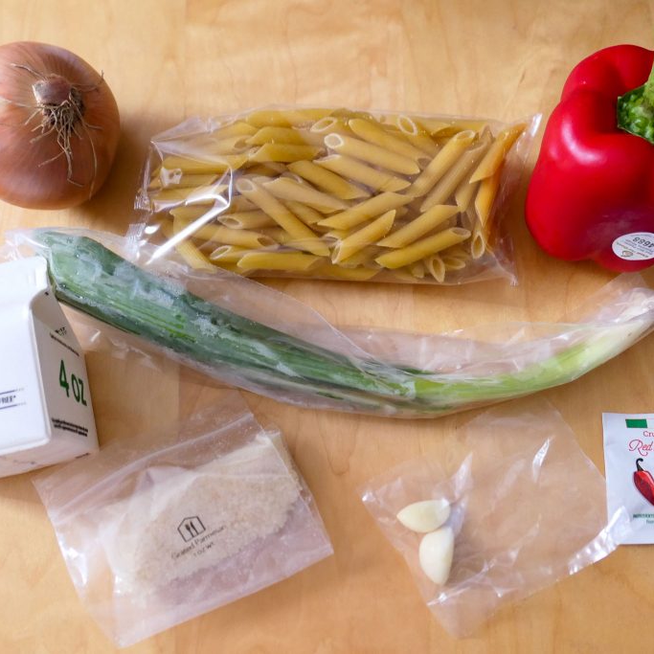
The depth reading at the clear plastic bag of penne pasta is 471 millimetres.
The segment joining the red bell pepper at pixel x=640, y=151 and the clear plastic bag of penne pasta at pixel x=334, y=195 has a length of 135 millimetres.
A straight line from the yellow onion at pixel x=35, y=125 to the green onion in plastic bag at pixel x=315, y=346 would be 158 millimetres long.
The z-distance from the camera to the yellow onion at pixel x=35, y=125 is 445 millimetres.
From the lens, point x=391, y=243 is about 467 millimetres away.
